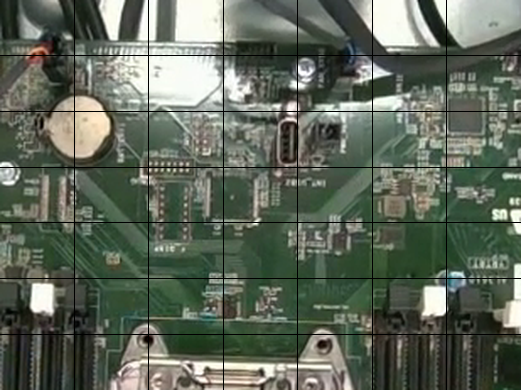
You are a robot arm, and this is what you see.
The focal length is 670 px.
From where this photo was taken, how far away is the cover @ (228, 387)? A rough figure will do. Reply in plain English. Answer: Roughly 0.20 m from the viewpoint.
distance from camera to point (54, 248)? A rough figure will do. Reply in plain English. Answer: I'd estimate 0.21 m.
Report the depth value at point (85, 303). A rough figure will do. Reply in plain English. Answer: Approximately 0.19 m.
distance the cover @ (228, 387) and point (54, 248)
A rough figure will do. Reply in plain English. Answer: Just about 0.07 m.
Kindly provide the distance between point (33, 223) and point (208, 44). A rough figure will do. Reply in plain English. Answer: approx 0.08 m
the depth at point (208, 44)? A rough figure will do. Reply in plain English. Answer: It's roughly 0.22 m from the lens.
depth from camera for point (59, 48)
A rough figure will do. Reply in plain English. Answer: Its depth is about 0.20 m.
